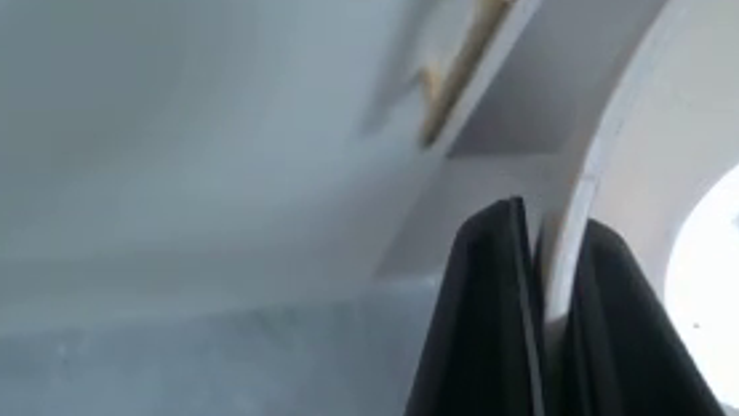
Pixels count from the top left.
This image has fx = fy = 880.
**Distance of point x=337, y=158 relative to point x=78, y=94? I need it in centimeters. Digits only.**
16.2

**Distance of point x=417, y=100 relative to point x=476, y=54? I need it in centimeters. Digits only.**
9.5

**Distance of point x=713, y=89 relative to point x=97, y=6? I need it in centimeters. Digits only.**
26.5

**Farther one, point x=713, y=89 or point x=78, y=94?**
point x=78, y=94

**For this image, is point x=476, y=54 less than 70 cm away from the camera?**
yes

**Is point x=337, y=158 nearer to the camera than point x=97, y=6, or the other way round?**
point x=97, y=6

